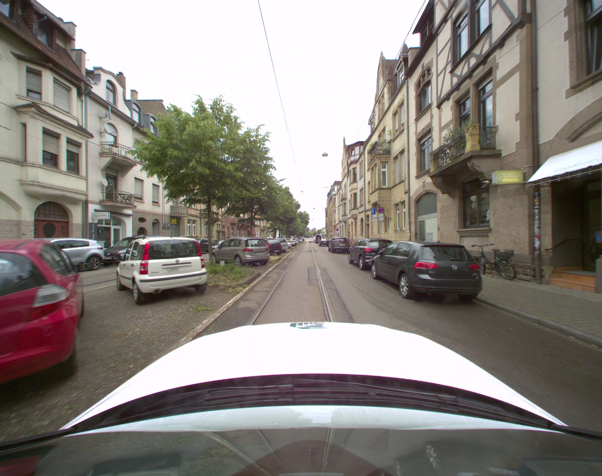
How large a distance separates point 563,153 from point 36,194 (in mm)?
22265

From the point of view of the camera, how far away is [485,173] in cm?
769

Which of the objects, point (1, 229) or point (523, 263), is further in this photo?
point (1, 229)

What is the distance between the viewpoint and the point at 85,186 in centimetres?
1487

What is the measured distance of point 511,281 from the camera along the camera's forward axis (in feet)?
22.2

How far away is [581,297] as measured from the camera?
4.99 m

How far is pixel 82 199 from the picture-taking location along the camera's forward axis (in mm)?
14444

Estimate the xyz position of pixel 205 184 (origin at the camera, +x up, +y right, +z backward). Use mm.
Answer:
(2078, -4034, -9109)

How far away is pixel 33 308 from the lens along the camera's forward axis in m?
2.14

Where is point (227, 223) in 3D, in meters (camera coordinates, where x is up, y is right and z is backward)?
(2.40, -14.52, -42.08)

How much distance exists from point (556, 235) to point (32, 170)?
73.8 feet

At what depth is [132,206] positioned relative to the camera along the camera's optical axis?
58.8 feet

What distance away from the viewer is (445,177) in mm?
10001

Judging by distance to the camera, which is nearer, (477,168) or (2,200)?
(477,168)

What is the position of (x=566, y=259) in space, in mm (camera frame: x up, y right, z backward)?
(-639, 7305, -6307)

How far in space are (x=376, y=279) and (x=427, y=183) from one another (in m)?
7.78

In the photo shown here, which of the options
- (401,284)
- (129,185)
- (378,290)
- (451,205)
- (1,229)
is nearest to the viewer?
(401,284)

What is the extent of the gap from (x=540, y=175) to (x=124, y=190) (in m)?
24.5

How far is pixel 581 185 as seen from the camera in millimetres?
6835

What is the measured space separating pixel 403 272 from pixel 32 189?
18435 millimetres

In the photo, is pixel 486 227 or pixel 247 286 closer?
pixel 247 286

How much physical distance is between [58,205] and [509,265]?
2268 cm

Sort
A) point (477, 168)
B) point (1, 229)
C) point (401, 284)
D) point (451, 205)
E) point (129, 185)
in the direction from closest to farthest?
point (401, 284)
point (477, 168)
point (451, 205)
point (1, 229)
point (129, 185)
